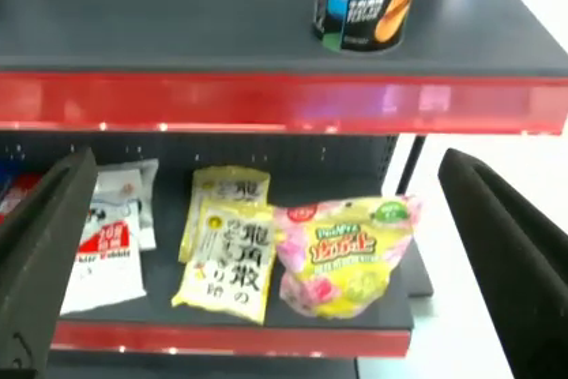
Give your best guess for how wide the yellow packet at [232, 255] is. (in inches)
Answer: Best guess: 4.7 inches.
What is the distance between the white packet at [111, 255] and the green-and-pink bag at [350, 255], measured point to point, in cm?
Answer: Somewhere around 34.9 centimetres.
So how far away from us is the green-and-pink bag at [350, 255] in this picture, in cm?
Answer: Close to 57.2 centimetres.
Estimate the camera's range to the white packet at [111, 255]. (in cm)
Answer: Roughly 67.4 centimetres from the viewpoint.
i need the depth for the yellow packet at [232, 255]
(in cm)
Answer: The camera is 68.3 centimetres from the yellow packet at [232, 255].
